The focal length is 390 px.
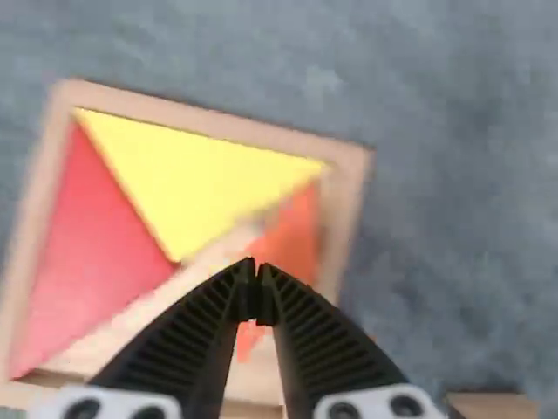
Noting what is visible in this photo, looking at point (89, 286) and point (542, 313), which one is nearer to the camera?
point (89, 286)

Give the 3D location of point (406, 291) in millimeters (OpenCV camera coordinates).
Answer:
(55, 36, 166)

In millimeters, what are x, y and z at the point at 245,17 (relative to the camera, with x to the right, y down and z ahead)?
(-12, -77, 163)

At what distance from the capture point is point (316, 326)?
0.098 meters

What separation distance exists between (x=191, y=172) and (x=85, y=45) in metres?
0.068

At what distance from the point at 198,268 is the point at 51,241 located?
5.4 centimetres

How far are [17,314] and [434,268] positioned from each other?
16.4 centimetres

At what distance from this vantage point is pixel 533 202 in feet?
0.556

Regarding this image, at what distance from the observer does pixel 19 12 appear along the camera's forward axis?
0.158 meters

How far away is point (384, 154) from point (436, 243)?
0.044m

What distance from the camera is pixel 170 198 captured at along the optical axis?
0.495ft

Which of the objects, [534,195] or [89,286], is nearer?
[89,286]

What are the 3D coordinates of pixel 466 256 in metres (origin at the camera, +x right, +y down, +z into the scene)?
(0.081, 0.022, 0.167)

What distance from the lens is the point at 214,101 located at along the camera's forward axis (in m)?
0.162

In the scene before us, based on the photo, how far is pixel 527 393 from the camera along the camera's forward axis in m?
0.169

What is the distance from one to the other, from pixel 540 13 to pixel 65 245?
21.8 centimetres

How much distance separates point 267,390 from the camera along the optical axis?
160 millimetres

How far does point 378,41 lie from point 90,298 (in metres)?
0.154

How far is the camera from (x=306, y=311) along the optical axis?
0.103 meters

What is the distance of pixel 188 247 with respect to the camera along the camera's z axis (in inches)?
6.02
